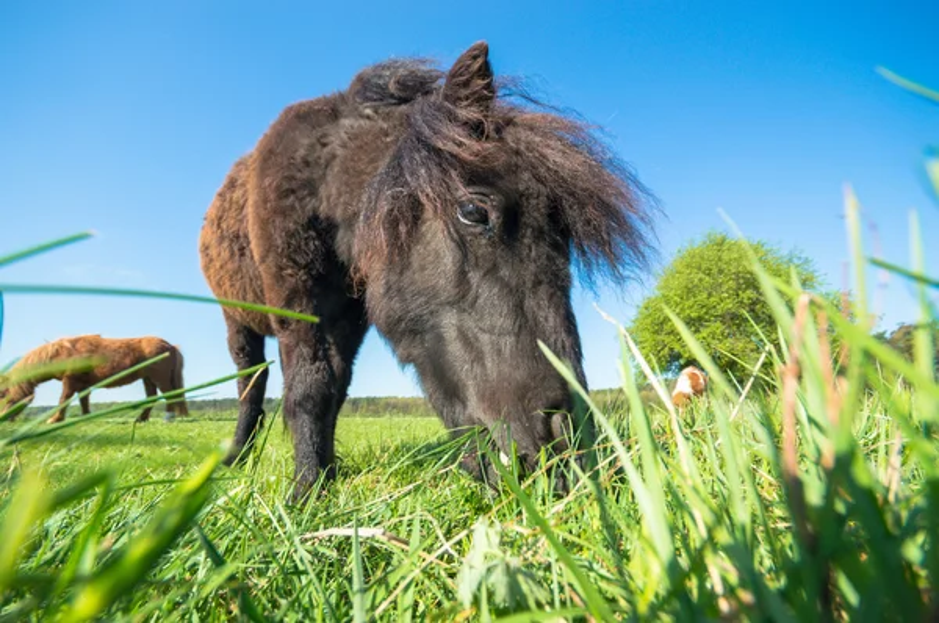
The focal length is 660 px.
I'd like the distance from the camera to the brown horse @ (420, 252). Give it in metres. 1.102 metres
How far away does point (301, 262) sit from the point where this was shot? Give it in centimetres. 128.3 centimetres
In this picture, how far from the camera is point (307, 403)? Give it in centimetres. 125.9 centimetres
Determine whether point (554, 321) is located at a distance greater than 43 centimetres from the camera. yep
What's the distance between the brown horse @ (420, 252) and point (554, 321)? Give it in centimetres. 28.5 centimetres
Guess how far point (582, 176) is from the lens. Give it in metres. 1.072 metres
